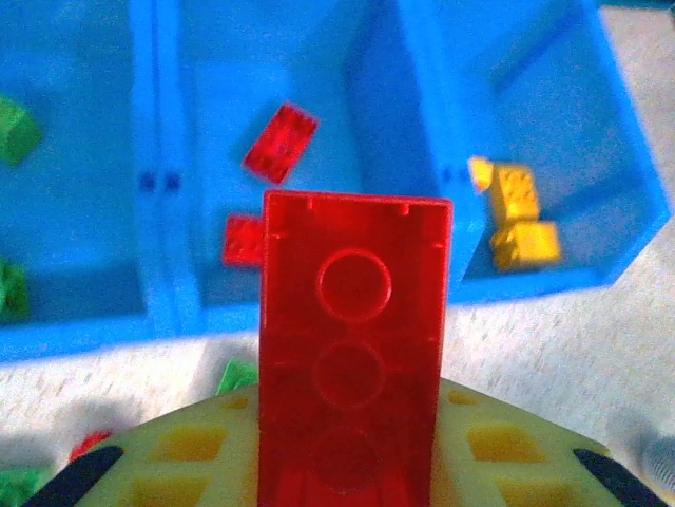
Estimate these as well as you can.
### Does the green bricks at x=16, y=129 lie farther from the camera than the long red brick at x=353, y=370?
yes

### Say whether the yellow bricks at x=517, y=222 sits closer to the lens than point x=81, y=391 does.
no

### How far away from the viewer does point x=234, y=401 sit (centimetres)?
7.8cm

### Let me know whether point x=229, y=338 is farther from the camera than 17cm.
yes

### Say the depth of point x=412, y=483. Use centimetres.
6.7cm

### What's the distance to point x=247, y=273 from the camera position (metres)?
0.292m

